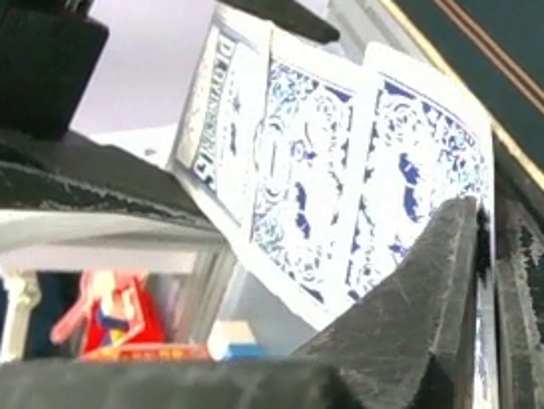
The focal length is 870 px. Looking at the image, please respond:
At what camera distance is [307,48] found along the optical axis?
20.8cm

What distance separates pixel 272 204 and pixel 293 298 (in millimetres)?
26

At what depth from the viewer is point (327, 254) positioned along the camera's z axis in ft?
0.64

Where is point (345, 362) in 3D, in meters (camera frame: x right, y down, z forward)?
(0.007, 0.014, 0.082)

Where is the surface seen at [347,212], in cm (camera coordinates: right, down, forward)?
(1.6, 0.2, 18.7)

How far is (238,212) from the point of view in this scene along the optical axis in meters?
0.25

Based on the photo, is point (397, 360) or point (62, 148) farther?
point (62, 148)

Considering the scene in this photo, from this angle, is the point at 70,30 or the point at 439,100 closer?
the point at 439,100

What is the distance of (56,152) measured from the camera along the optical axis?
0.29 metres

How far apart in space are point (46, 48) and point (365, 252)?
14.2 cm

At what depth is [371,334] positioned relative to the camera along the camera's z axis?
0.291ft

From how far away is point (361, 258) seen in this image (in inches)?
7.12

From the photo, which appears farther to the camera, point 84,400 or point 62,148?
point 62,148

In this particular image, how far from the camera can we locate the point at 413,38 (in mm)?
687

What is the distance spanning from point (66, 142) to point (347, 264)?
14.1cm

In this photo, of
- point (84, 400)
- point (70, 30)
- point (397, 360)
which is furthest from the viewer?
point (70, 30)

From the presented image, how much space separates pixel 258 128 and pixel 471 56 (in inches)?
16.03

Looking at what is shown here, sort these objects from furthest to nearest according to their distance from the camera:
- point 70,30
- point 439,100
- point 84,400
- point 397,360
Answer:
point 70,30
point 439,100
point 397,360
point 84,400

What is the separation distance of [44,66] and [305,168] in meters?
0.11

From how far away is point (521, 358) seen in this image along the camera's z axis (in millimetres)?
80

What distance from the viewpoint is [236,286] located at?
3.219ft

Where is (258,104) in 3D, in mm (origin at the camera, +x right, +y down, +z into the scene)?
(-3, -27, 238)

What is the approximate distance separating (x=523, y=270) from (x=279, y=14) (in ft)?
0.59
